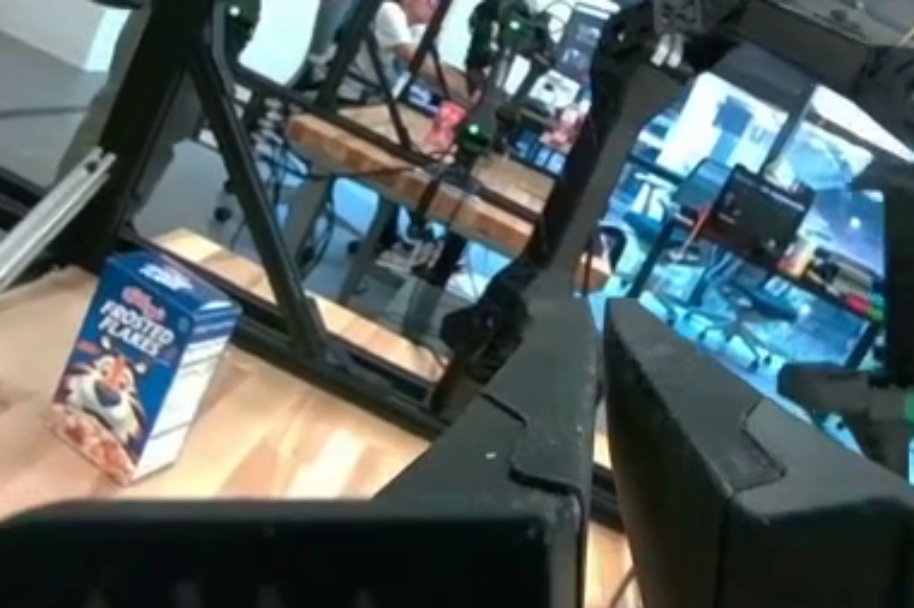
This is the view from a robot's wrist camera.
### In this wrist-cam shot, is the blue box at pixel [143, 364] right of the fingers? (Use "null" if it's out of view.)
no

